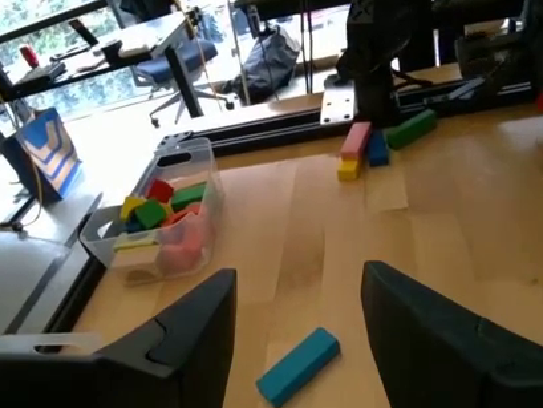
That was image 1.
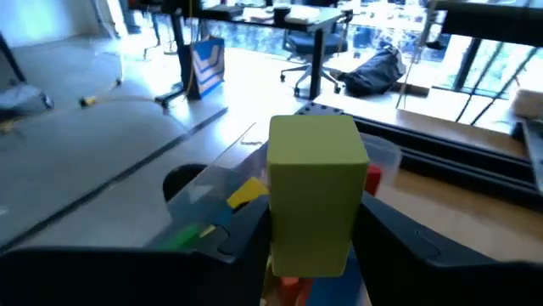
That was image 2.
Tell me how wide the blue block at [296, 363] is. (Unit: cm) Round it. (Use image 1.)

3 centimetres

